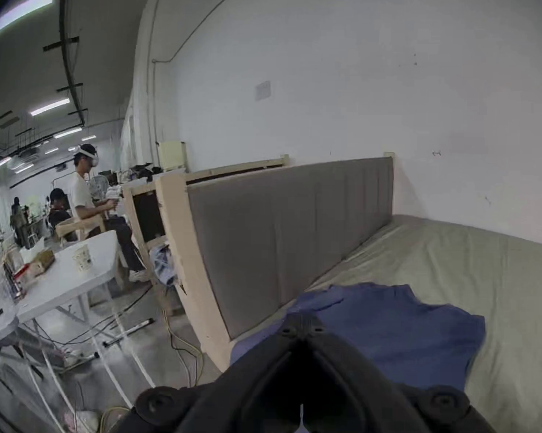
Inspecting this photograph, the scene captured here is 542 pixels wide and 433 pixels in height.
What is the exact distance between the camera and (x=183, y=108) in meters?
2.93

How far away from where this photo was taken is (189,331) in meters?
1.02

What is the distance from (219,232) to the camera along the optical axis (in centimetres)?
39.0

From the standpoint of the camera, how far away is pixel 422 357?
271 mm

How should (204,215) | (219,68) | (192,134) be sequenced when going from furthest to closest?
(192,134) > (219,68) > (204,215)

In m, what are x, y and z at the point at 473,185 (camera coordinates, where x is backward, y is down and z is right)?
(-0.747, -0.201, 1.066)

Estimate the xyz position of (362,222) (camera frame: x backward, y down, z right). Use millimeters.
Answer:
(-797, 22, 376)

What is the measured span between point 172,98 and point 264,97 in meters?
2.58

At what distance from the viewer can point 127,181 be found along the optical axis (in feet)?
8.52

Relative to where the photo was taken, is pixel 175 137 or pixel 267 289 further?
pixel 175 137

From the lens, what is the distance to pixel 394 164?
1.08 m

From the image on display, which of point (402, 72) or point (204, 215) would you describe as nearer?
point (204, 215)

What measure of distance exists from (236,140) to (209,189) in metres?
1.96

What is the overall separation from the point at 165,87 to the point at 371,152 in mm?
3847

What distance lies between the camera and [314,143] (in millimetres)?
1471

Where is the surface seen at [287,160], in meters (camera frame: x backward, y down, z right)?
(-1.669, -0.460, 0.129)

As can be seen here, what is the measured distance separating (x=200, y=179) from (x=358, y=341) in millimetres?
1170

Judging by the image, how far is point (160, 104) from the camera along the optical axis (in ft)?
10.47

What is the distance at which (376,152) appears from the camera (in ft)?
3.75

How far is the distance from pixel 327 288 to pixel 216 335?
1.063ft

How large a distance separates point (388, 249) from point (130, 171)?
3.31 meters

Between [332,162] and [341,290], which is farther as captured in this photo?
[332,162]

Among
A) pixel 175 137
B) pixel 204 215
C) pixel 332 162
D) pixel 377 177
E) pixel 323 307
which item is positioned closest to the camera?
pixel 204 215
